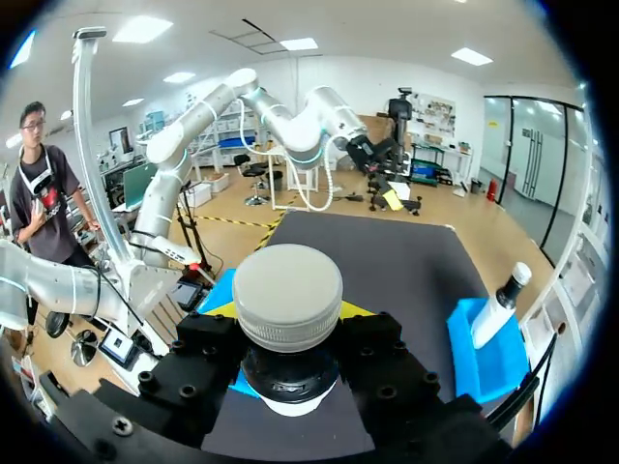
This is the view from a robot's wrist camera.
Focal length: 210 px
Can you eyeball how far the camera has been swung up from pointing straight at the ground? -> ~58 deg.
